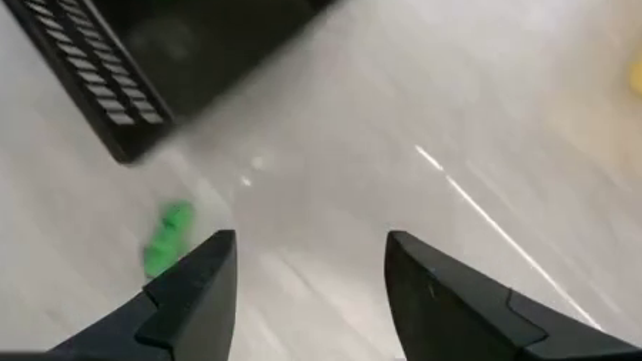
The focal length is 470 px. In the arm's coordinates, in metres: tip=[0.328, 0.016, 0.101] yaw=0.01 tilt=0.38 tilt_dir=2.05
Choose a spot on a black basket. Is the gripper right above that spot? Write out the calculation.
Black basket: at (146, 52)
Where the gripper would land: (342, 213)
Offset right in the picture ≈ -0.090 m
Offset up in the picture ≈ 0.074 m
Picture right, in the arm's axes = (cos(yaw), sin(yaw)) = (cos(0.01), sin(0.01)) = (1.000, 0.010)
Picture up, in the arm's axes = (-sin(yaw), cos(yaw)) = (-0.010, 1.000)
Move = offset right * picture right + offset up * picture up = -0.090 * (1.000, 0.010) + 0.074 * (-0.010, 1.000) = (-0.091, 0.073) m
New position = tip + move = (0.328, 0.016) + (-0.091, 0.073) = (0.237, 0.089) m
Distance to move = sqrt((-0.091)^2 + 0.073^2) = 0.117 m
Lined up (within 0.02 m)? 0.117 >= 0.02, so no
